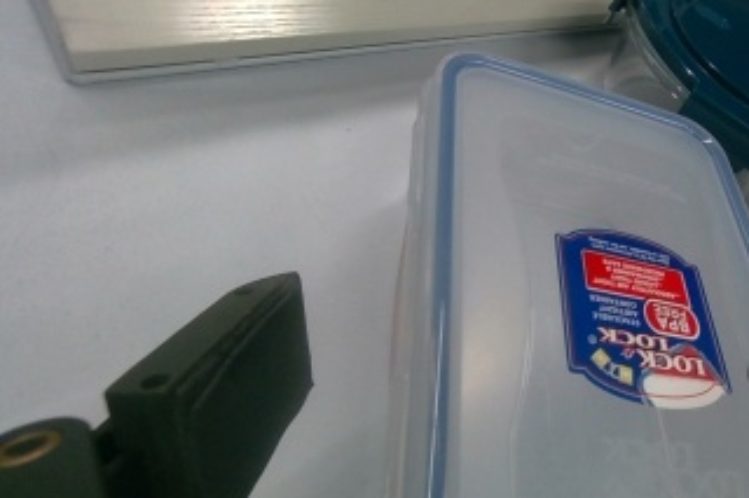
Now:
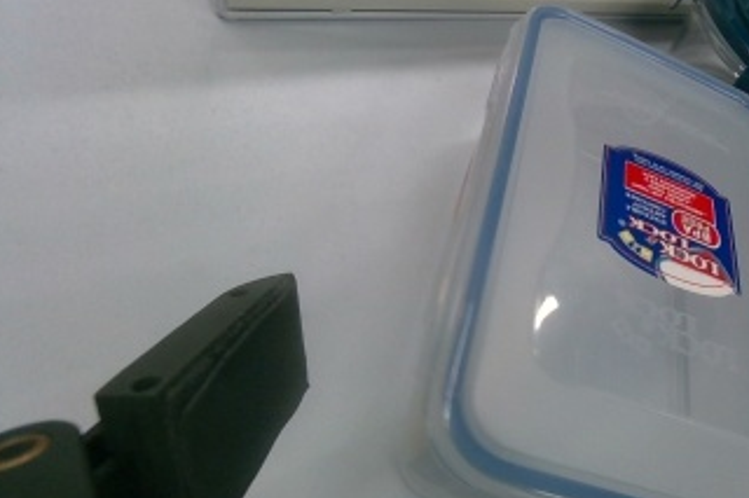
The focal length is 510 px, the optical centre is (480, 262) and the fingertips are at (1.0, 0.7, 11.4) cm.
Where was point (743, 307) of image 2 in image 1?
[736, 407]
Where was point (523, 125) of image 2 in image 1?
[456, 222]
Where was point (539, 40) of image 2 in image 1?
[457, 102]
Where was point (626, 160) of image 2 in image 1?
[582, 248]
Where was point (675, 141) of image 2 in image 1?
[629, 204]
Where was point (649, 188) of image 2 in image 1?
[613, 280]
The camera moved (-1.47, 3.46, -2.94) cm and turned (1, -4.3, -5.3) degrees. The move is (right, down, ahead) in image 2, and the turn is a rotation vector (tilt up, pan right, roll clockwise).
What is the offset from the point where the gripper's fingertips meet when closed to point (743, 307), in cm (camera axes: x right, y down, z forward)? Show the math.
In image 1: (736, 407)
Lens distortion: small
Corrected for the turn = (736, 407) rotated by (-1, 4.3, 5.3) degrees = (772, 449)
Shift in y = 449 - 307 = 142 px
Pixels from centre = 449 - 262 = 187 px
Depth = (focal length * move down - pixels from centre * move ahead) / shift = (510 * 3.46 - 187 * (-2.94)) / 142 = (1764.6 - (-549.78)) / 142 = 2314.38 / 142 = 16.3 cm
Right of the camera = (x - centre x) * depth / focal length = (743 - 480) * 16.3 / 510 = 8.4 cm
Down from the camera = (y - centre y) * depth / focal length = (307 - 262) * 16.3 / 510 = 1.4 cm
Offset = (right, down, depth) - fingertips = (8.4, 1.4, 16.3) - (1.0, 0.7, 11.4) = (7.4, 0.7, 4.9) cm
Between the fingers? no
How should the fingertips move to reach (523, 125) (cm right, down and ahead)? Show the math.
In image 1: (456, 222)
Lens distortion: small
Corrected for the turn = (456, 222) rotated by (-1, 4.3, 5.3) degrees = (498, 231)
Shift in y = 231 - 125 = 106 px
Pixels from centre = 231 - 262 = -31 px
Depth = (focal length * move down - pixels from centre * move ahead) / shift = (510 * 3.46 - (-31) * (-2.94)) / 106 = (1764.6 - 91.14) / 106 = 1673.46 / 106 = 15.8 cm
Right of the camera = (x - centre x) * depth / focal length = (523 - 480) * 15.8 / 510 = 1.3 cm
Down from the camera = (y - centre y) * depth / focal length = (125 - 262) * 15.8 / 510 = -4.2 cm
Offset = (right, down, depth) - fingertips = (1.3, -4.2, 15.8) - (1.0, 0.7, 11.4) = (0.3, -4.9, 4.4) cm
Between the fingers? no
